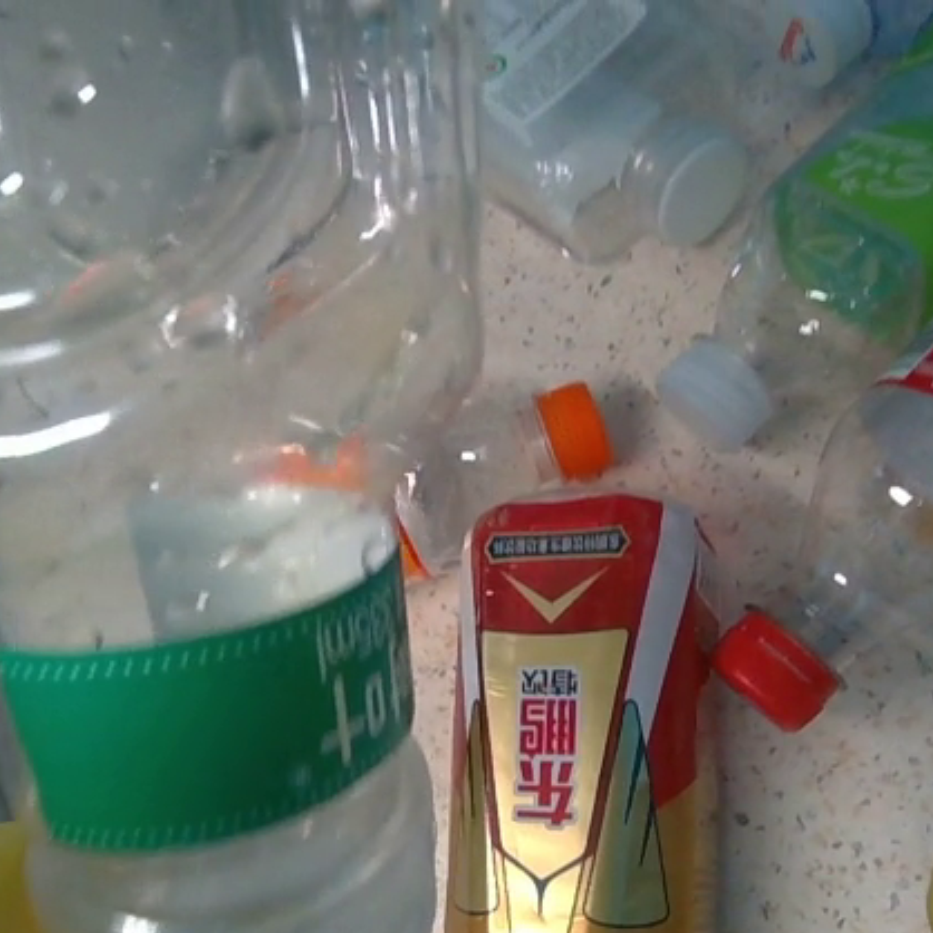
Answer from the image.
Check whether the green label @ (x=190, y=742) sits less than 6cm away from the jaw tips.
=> yes
